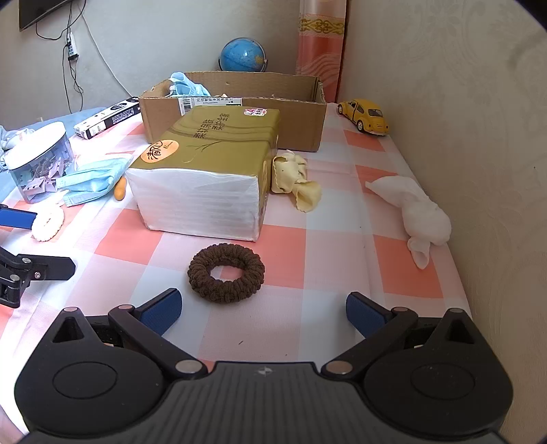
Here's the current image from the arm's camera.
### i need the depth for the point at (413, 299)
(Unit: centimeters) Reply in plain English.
Relative to the camera, the point at (413, 299) sits at a depth of 15.3 cm.

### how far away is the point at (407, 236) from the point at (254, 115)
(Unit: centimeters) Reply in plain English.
Between the point at (254, 115) and the point at (407, 236), the distance is 17.3 cm.

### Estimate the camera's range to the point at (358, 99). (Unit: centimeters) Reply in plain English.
The camera sees the point at (358, 99) at a depth of 36.0 cm.

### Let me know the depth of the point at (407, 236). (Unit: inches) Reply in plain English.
Along the camera's viewing axis, the point at (407, 236) is 7.7 in out.

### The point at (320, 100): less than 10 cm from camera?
no

